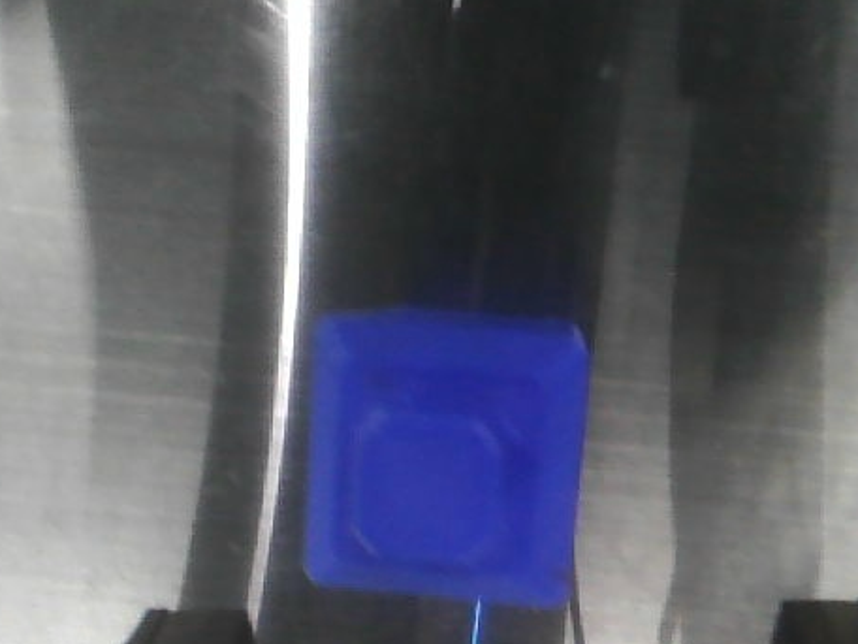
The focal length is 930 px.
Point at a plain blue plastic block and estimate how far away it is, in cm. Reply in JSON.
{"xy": [448, 415], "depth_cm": 14.9}
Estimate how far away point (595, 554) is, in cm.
22.4
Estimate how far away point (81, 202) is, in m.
0.223
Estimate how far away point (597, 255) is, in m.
0.216
